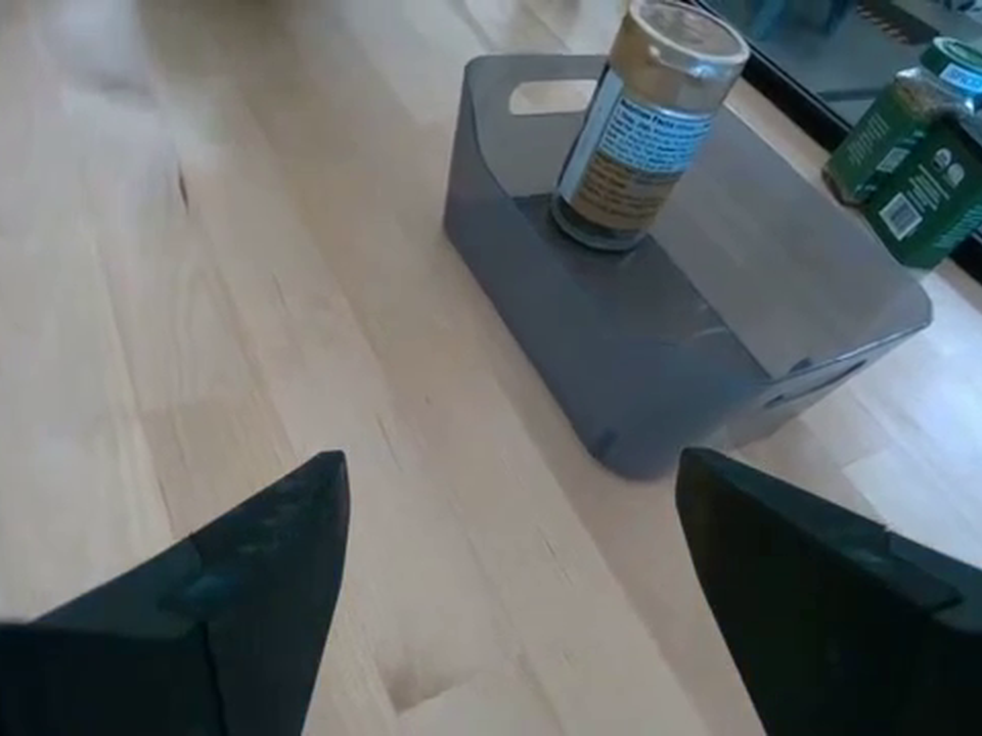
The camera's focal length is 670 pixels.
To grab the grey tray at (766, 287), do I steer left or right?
right
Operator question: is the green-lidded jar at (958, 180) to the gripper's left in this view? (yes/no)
no
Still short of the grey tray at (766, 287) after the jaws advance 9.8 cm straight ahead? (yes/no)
yes
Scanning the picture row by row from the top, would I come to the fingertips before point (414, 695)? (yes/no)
yes
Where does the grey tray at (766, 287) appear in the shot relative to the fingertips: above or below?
above
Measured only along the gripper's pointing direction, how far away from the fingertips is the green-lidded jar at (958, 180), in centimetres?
33 cm
